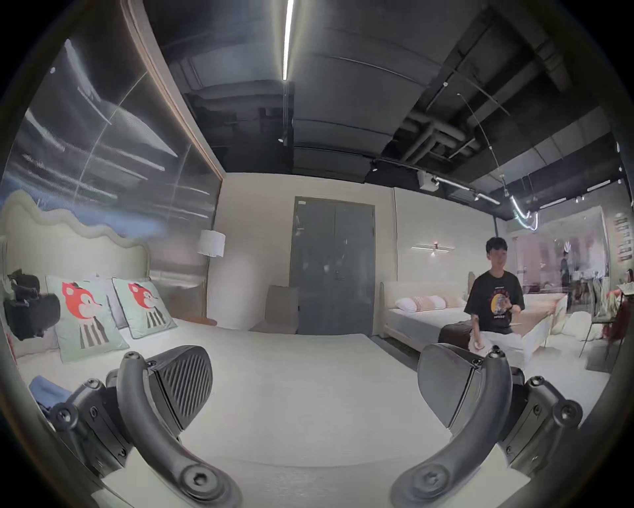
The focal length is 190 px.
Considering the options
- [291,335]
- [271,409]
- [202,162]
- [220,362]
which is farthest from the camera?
[202,162]

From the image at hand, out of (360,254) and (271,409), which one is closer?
(271,409)

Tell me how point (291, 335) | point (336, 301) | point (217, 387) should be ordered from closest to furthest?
point (217, 387) → point (291, 335) → point (336, 301)

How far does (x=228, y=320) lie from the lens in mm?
2702

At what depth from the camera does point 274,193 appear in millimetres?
3095

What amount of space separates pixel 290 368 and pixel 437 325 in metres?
1.622

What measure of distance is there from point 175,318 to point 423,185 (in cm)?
454.0

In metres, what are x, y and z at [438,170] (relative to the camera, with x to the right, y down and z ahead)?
(2.796, -1.951, 3.477)

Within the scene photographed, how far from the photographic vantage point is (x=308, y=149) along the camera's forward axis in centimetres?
249.0

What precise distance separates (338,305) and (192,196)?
108.26 inches

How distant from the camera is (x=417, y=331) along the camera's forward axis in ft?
6.293

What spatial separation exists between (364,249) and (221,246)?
2.249m

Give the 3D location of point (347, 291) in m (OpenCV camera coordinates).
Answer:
(0.508, 0.602, 3.033)

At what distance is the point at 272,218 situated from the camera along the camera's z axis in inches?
119.52

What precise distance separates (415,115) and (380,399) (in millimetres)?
3536

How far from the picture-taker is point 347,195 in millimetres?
3246

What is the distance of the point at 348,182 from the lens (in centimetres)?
328.3

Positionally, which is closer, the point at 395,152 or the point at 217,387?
the point at 217,387

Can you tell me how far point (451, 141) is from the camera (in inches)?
99.16

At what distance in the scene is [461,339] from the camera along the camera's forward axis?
3.930 ft

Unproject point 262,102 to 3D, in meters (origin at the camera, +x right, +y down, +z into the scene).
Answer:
(-0.849, -2.343, 2.192)

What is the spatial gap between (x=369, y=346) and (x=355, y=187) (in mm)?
2877

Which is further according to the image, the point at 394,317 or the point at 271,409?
the point at 394,317
